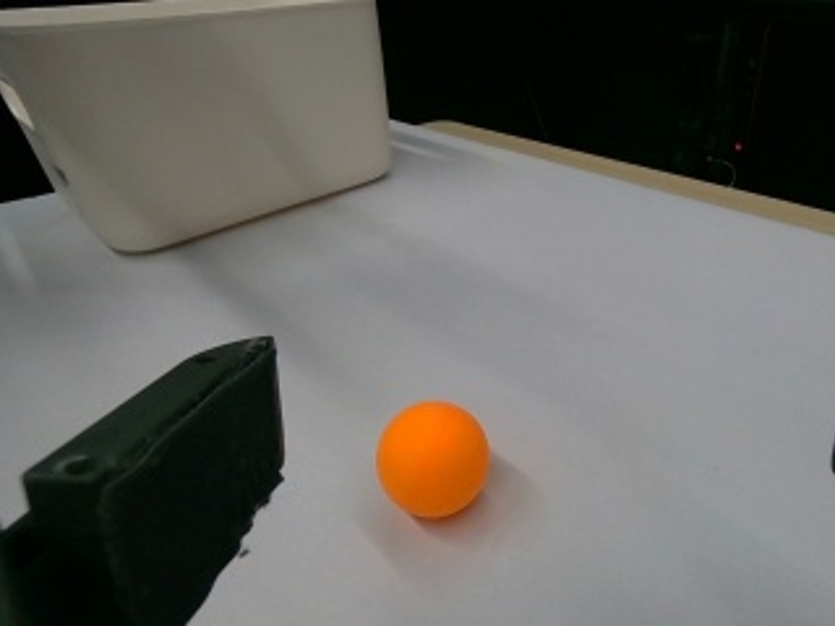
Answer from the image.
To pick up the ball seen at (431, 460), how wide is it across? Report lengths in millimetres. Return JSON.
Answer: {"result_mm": 38}
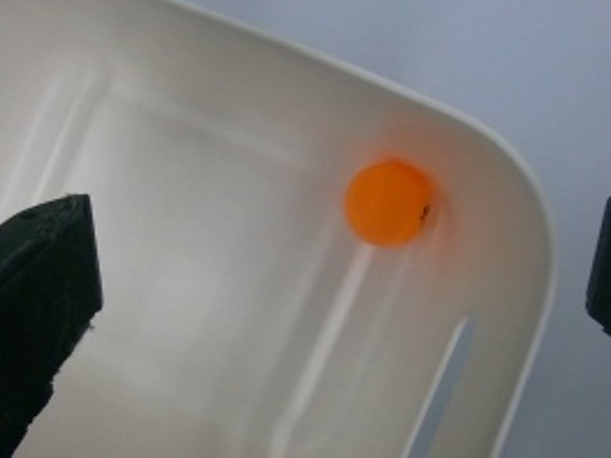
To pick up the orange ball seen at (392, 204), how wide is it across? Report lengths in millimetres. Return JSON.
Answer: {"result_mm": 42}
